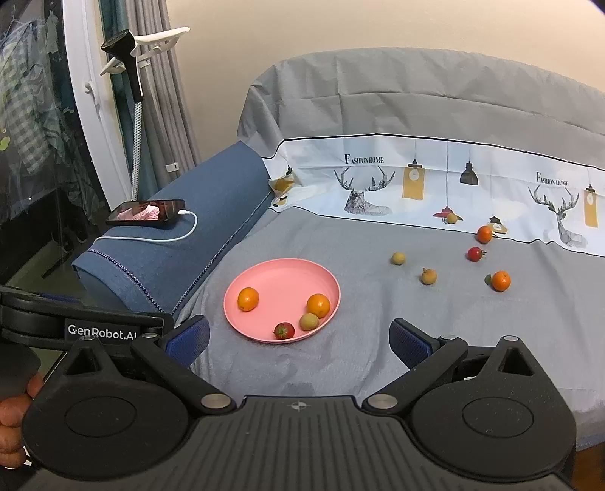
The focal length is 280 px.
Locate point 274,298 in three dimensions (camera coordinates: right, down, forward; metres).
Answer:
(-0.046, 0.080, 0.498)

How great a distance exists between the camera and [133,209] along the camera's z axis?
48.4 centimetres

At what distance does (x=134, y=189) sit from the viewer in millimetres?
820

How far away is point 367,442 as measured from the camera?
0.145ft

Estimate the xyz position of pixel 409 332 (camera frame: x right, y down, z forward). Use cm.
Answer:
(4.6, 3.3, 11.1)

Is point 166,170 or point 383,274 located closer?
point 383,274

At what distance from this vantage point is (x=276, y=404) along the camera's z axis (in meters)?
0.057

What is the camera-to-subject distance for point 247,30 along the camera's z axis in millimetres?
786

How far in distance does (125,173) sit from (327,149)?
2.927 ft

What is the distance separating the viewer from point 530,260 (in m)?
0.477

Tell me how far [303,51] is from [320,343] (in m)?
0.901

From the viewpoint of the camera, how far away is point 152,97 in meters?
0.753

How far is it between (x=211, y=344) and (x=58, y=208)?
193.3 centimetres

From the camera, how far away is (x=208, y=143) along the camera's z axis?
114.9 cm

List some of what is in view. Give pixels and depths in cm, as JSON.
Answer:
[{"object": "grey cover", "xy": [359, 339], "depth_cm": 41.3}]

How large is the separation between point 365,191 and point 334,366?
54.1cm

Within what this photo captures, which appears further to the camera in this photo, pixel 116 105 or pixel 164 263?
pixel 116 105

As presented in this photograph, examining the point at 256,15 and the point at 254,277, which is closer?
the point at 254,277
